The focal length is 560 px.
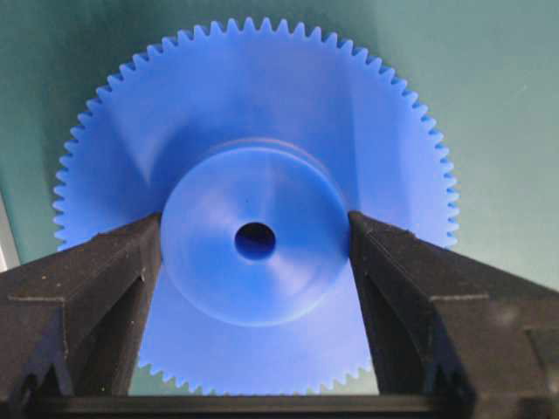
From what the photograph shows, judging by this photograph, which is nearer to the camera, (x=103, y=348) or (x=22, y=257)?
(x=103, y=348)

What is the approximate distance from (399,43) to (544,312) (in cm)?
11.5

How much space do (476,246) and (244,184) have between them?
3.79 inches

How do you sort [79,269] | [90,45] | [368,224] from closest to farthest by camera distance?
[79,269]
[368,224]
[90,45]

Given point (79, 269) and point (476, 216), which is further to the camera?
point (476, 216)

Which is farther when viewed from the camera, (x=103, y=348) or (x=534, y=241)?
(x=534, y=241)

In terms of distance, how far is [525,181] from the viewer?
195 mm

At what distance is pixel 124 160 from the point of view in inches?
6.65

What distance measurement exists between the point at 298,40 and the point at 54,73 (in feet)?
0.274

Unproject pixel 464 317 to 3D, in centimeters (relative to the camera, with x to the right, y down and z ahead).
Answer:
(3.2, 1.9, 9.2)

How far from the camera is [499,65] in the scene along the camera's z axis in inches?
7.26

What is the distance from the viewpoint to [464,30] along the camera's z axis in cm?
18.1

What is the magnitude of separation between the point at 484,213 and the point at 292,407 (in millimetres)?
141

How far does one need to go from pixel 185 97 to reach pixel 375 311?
0.269 feet

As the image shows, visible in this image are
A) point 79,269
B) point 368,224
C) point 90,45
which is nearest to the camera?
point 79,269

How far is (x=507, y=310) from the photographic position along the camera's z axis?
3.65 inches

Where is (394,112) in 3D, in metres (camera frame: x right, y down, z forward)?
(0.038, -0.029, 0.169)

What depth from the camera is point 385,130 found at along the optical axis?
6.71 inches

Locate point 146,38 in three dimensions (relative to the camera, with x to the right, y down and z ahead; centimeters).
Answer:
(-4.0, -5.5, 18.1)

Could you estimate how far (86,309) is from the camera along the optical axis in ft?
0.352

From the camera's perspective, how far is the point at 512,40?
182 millimetres

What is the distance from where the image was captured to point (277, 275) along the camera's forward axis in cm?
16.3

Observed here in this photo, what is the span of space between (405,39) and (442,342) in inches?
4.65
